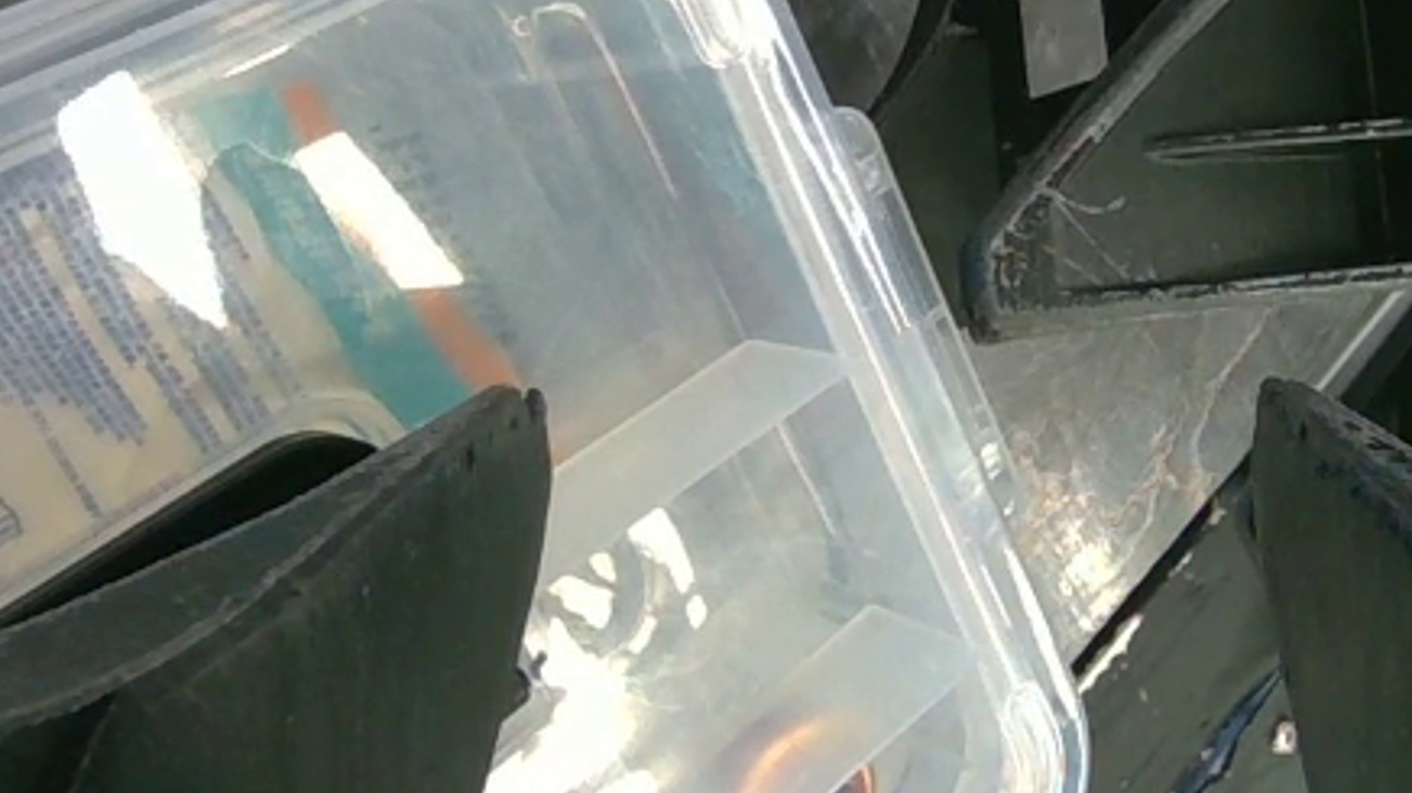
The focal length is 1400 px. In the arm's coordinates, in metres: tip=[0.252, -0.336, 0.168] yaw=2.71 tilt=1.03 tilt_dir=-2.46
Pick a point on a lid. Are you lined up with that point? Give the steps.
Lid: pixel (59, 347)
Spot straight below the gripper: (415, 337)
Error right in the picture ≈ -0.063 m
Error up in the picture ≈ 0.002 m
Picture right, in the arm's axes = (cos(yaw), sin(yaw)) = (cos(2.71), sin(2.71)) = (-0.908, 0.418)
Picture up, in the arm's axes = (-sin(yaw), cos(yaw)) = (-0.418, -0.908)
Move = error right · picture right + error up · picture up = -0.063 · (-0.908, 0.418) + 0.002 · (-0.418, -0.908) = (0.056, -0.028) m
New position = tip + move = (0.252, -0.336) + (0.056, -0.028) = (0.308, -0.364) m
Distance to move = √(0.056² + (-0.028)²) = 0.063 m
Lined up (within 0.02 m)? 0.063 ≥ 0.02, so no
